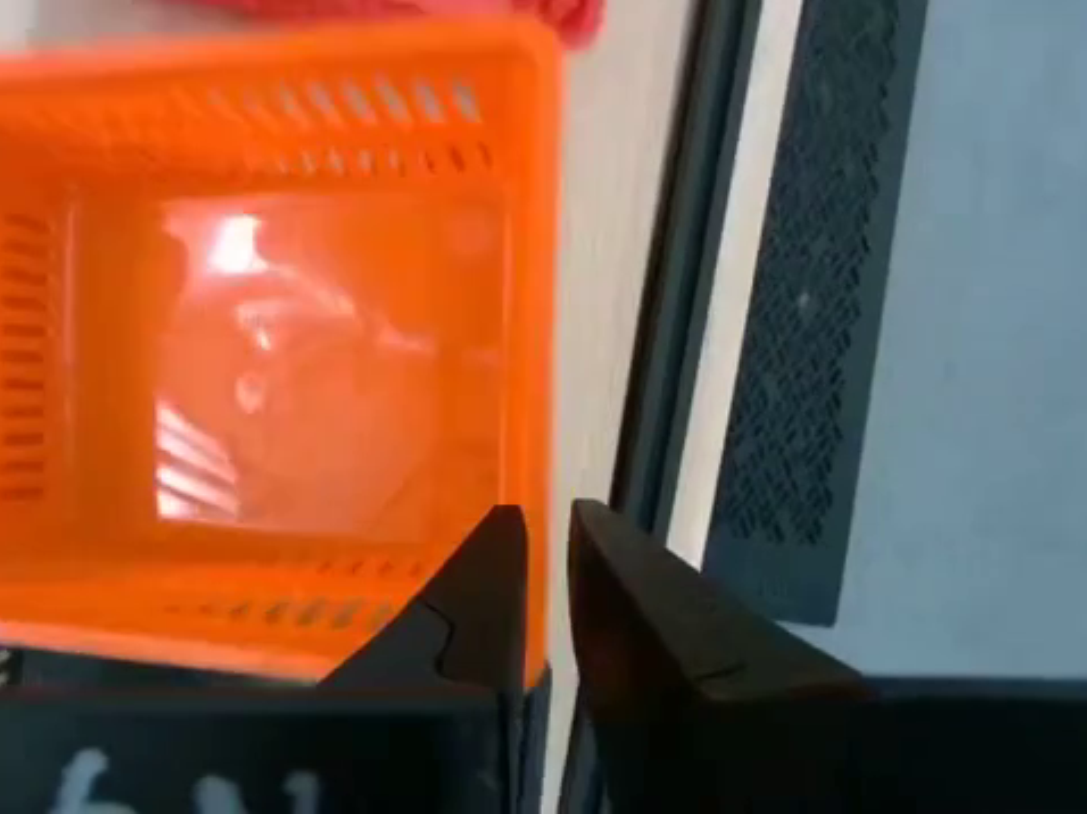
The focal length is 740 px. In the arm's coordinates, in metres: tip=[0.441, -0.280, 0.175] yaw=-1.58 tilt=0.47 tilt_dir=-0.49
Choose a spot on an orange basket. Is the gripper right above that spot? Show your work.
Orange basket: at (176, 258)
Spot straight below the gripper: (431, 492)
Error right in the picture ≈ -0.074 m
Error up in the picture ≈ 0.068 m
Picture right, in the arm's axes = (cos(yaw), sin(yaw)) = (cos(-1.58), sin(-1.58)) = (-0.009, -1.000)
Picture up, in the arm's axes = (-sin(yaw), cos(yaw)) = (1.000, -0.009)
Move = error right × picture right + error up × picture up = -0.074 × (-0.009, -1.000) + 0.068 × (1.000, -0.009) = (0.069, 0.073) m
New position = tip + move = (0.441, -0.280) + (0.069, 0.073) = (0.510, -0.207) m
Length of the move = √(0.069² + 0.073²) = 0.100 m
Lined up (within 0.02 m)? 0.100 ≥ 0.02, so no
